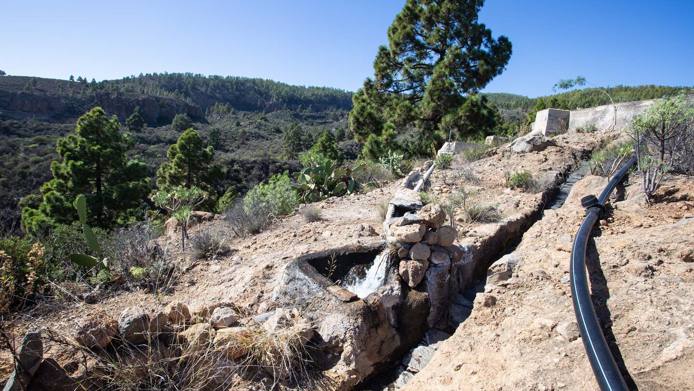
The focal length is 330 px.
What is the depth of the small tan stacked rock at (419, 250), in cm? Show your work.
Endpoints: (409, 252), (430, 252)
Actual size ~ 23.0 cm
Size in pixels = 430 - 409 = 21 px
Distance from the camera = focal length * actual size / size in pixels = 330 * 23.0 / 21 = 361.4 cm
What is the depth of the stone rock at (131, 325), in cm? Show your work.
Endpoints: (134, 306), (134, 344)
Actual size ~ 29.1 cm
Size in pixels = 344 - 306 = 38 px
Distance from the camera = focal length * actual size / size in pixels = 330 * 29.1 / 38 = 252.7 cm
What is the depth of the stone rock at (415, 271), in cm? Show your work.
Endpoints: (398, 266), (428, 266)
Actual size ~ 30.2 cm
Size in pixels = 428 - 398 = 30 px
Distance from the camera = focal length * actual size / size in pixels = 330 * 30.2 / 30 = 332.2 cm
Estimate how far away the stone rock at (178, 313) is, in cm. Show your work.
Endpoints: (167, 313), (190, 313)
Actual size ~ 19.1 cm
Size in pixels = 190 - 167 = 23 px
Distance from the camera = focal length * actual size / size in pixels = 330 * 19.1 / 23 = 274.0 cm
